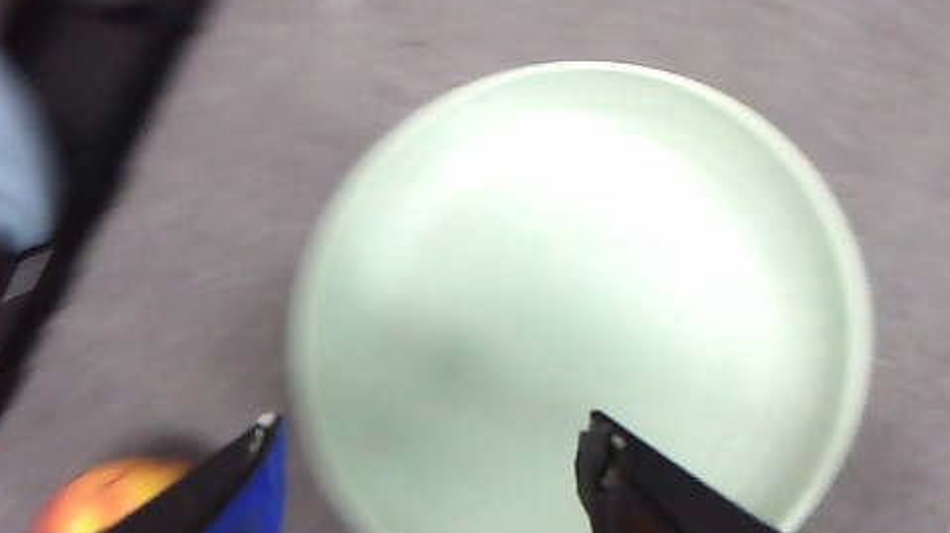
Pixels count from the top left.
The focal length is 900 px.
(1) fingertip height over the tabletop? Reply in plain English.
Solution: The tips are 202 millimetres up.
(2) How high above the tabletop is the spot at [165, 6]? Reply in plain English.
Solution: Its height is 22 millimetres.
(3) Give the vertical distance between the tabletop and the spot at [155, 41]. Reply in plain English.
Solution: Its height is 19 millimetres.
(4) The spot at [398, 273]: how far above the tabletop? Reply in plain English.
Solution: Its height is 0 millimetres.
